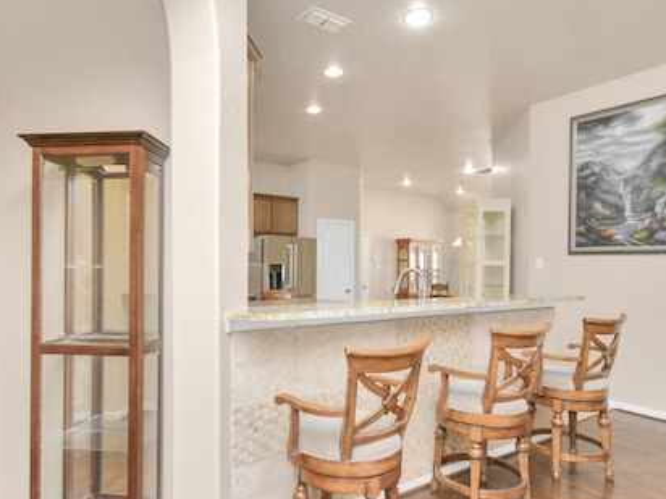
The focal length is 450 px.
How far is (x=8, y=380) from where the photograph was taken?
208 cm

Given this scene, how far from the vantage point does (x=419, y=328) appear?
8.46 feet

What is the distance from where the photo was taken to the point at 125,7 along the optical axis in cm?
209

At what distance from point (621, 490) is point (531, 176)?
314 cm

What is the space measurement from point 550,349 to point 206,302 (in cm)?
310

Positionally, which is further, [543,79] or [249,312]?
[543,79]

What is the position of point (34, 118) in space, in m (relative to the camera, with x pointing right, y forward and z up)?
(-1.43, 2.10, 0.62)

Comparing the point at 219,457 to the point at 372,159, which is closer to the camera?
the point at 219,457

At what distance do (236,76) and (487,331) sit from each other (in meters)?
2.14

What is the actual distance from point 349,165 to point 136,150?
5.97 m

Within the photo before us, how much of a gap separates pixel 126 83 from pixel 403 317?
174 centimetres

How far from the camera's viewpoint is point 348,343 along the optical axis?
7.40ft

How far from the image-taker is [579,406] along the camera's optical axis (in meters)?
2.69

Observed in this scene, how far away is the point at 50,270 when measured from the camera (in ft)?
6.14

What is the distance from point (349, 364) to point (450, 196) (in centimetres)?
960

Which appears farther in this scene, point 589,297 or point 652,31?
point 589,297

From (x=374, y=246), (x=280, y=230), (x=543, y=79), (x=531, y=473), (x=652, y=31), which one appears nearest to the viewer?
(x=531, y=473)

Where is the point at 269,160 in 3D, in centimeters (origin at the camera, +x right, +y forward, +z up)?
(-102, 708, 138)

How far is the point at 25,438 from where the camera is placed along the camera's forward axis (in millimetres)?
2072

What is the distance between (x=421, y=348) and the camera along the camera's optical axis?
1.69 meters

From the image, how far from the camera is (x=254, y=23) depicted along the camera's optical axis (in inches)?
121

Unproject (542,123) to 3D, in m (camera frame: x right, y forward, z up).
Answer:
(2.11, 4.82, 1.28)

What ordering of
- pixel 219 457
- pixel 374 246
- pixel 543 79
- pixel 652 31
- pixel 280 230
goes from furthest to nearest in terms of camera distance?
pixel 374 246 → pixel 280 230 → pixel 543 79 → pixel 652 31 → pixel 219 457
